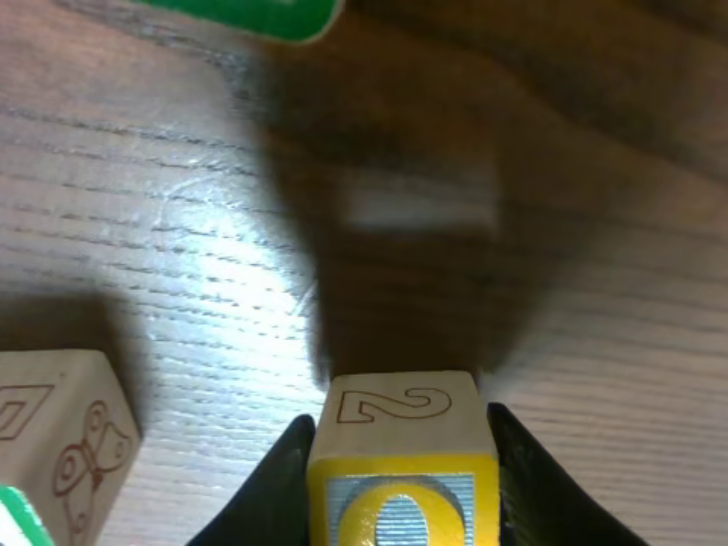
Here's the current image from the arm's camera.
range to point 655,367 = 10.1 centimeters.
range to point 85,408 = 9.2 centimeters.
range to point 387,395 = 9.3 centimeters.
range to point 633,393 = 10.5 centimeters.
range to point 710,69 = 7.0 centimeters.
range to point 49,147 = 7.8 centimeters.
